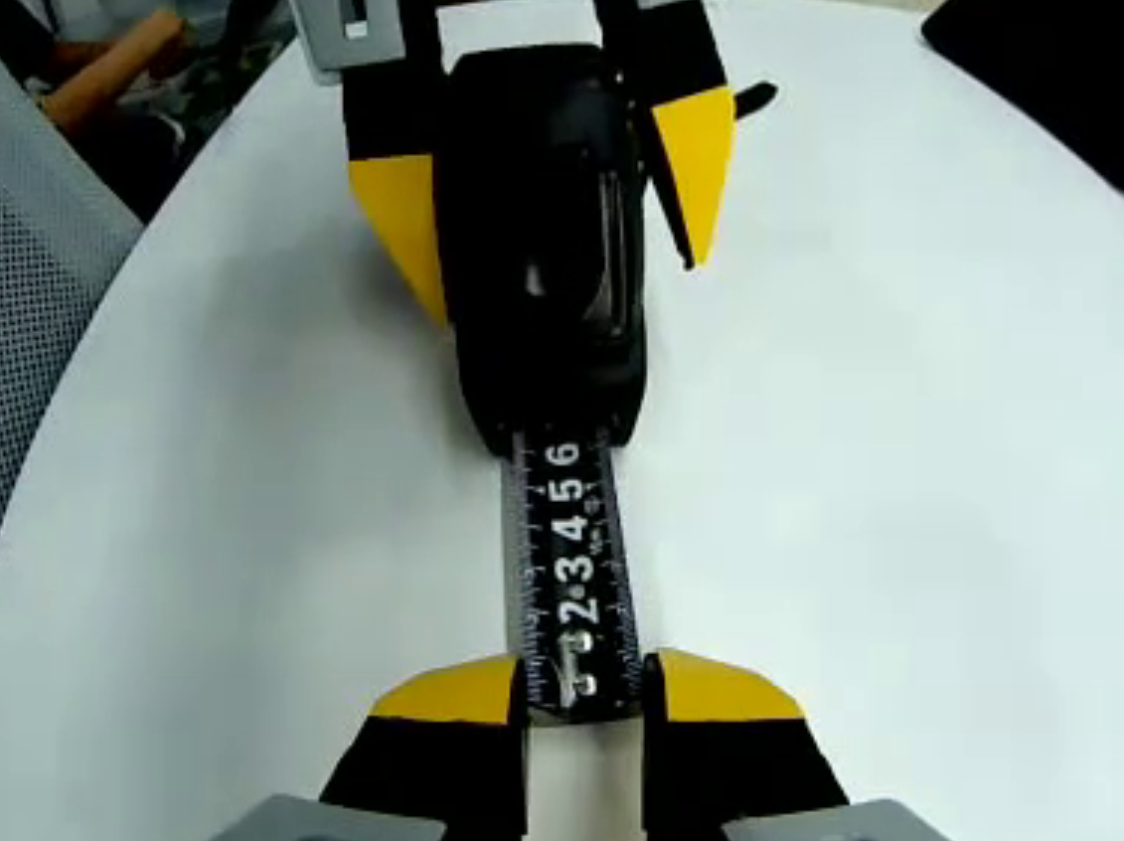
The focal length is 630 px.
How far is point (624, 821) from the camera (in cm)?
10.4
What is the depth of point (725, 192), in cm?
25.6
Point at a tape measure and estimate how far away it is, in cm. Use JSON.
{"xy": [576, 645], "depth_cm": 11.7}
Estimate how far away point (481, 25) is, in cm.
44.6
